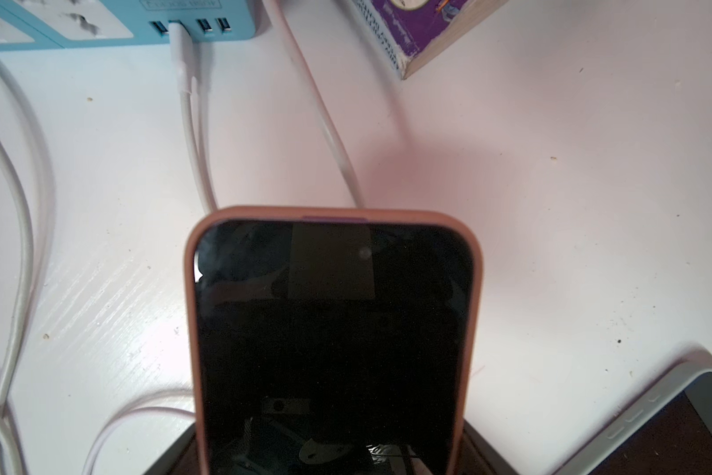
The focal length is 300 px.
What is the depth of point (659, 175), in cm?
17.0
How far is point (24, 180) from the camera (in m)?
0.161
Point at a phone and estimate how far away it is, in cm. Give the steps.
Pixel: (332, 300)
Edge pixels: (192, 369), (468, 369)
Size in pixels = 468 − 192 = 276 px
Actual size ≈ 7.6 cm
Depth = focal length × actual size / size in pixels = 300 × 7.6 / 276 = 8.3 cm
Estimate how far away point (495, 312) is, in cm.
17.1
